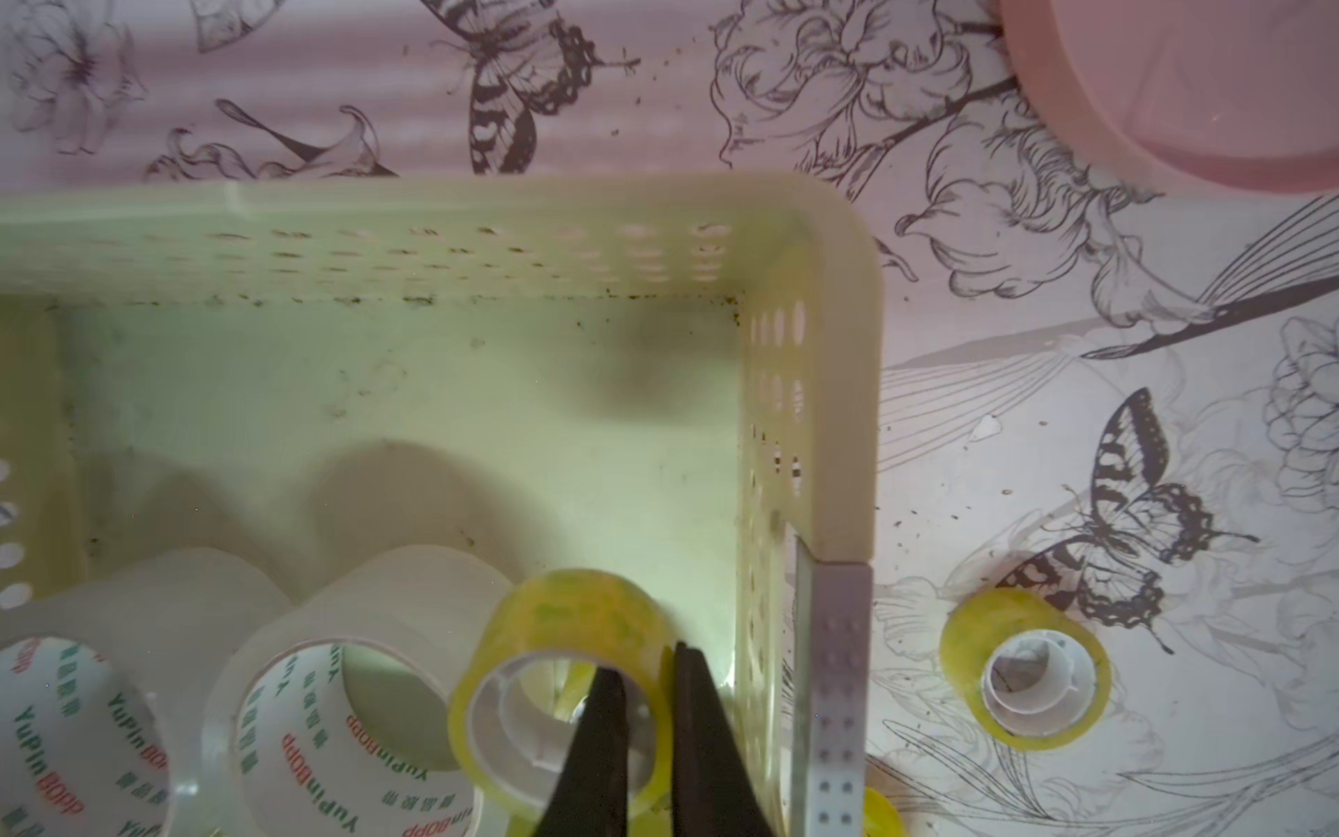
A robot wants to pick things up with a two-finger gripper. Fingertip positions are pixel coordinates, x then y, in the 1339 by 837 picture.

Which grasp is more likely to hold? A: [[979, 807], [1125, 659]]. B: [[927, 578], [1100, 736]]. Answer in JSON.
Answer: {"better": "B", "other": "slips"}

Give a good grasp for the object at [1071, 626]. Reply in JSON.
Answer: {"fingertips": [[942, 727], [1085, 587]]}

